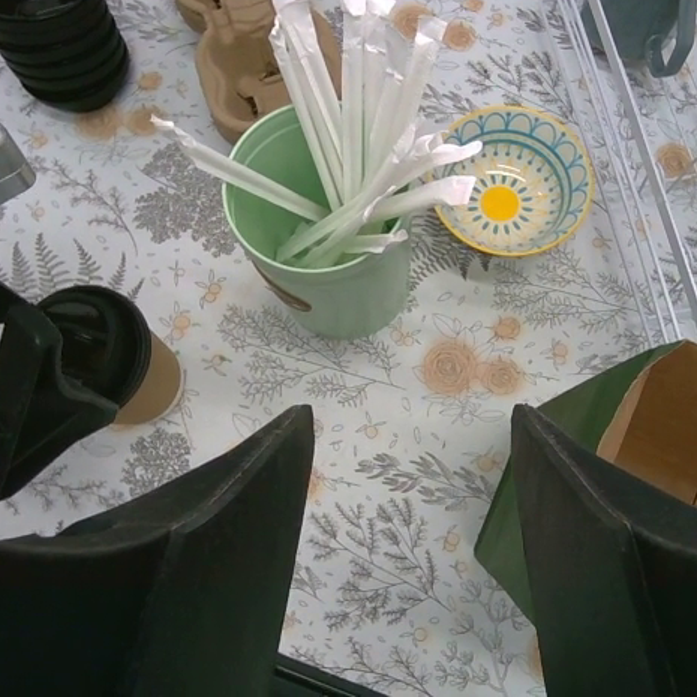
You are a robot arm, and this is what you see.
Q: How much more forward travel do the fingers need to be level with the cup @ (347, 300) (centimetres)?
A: 17 centimetres
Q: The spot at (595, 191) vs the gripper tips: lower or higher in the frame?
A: higher
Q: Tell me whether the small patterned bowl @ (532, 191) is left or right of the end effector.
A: right
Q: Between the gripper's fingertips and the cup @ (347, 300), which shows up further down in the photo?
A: the gripper's fingertips
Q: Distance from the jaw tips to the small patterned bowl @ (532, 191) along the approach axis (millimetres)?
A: 323 millimetres
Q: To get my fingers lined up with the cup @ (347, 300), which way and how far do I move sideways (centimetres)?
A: left by 4 centimetres
